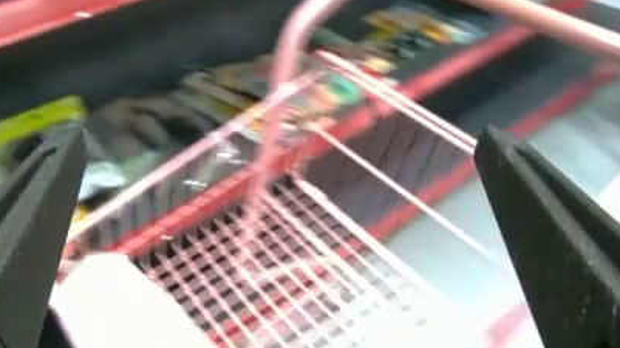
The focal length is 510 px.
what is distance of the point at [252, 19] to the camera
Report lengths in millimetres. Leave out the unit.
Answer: 1103
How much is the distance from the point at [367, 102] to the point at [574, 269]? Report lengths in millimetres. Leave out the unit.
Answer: 948
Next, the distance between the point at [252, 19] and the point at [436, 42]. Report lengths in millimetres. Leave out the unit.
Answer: 426
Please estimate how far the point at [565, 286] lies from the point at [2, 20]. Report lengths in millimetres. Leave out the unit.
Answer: 544
